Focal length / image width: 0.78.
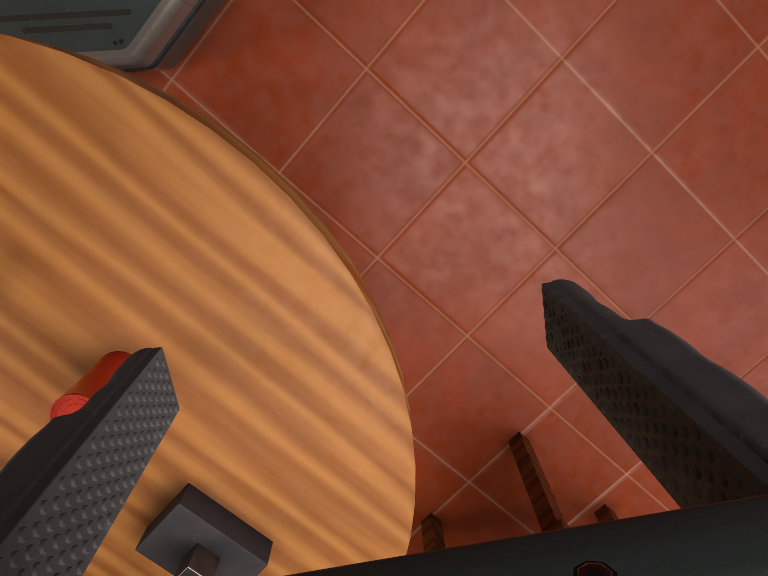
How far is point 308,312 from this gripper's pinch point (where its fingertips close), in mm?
562

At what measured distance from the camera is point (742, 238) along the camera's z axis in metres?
1.534

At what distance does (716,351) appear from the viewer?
5.340 feet

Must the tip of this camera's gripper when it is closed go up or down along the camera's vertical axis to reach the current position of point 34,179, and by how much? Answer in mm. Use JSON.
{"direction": "up", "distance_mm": 147}

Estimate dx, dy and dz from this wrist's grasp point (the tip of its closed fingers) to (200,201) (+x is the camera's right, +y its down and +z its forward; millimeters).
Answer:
(-209, -123, 512)

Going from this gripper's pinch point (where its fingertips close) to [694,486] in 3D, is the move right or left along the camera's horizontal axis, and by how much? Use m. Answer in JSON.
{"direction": "right", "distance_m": 0.068}

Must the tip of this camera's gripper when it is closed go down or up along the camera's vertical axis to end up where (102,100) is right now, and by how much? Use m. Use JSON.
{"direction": "up", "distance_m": 0.232}

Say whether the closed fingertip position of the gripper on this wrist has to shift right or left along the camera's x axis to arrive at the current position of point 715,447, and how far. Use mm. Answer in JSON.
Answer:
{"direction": "right", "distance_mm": 67}

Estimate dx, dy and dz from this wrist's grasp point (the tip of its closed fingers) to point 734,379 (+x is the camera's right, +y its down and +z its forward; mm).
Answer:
(80, -2, -84)

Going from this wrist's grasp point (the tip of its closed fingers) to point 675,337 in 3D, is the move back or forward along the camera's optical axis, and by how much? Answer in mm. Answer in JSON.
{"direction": "back", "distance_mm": 61}

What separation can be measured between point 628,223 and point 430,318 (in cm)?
55.3

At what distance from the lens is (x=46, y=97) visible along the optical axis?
0.682 metres

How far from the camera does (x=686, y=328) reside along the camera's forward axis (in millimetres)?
1607

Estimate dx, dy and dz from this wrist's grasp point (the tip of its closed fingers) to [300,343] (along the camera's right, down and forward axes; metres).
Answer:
(-0.098, 0.051, 0.567)

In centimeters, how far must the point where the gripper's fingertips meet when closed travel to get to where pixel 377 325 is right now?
56.6

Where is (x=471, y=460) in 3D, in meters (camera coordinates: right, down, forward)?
(0.249, 0.491, 1.722)

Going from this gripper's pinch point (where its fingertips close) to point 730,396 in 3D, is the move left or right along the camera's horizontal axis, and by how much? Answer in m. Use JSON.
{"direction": "right", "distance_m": 0.076}

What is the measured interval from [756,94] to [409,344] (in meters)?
1.031

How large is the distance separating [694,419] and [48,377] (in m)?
0.839

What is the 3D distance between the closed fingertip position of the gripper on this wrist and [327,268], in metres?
0.543
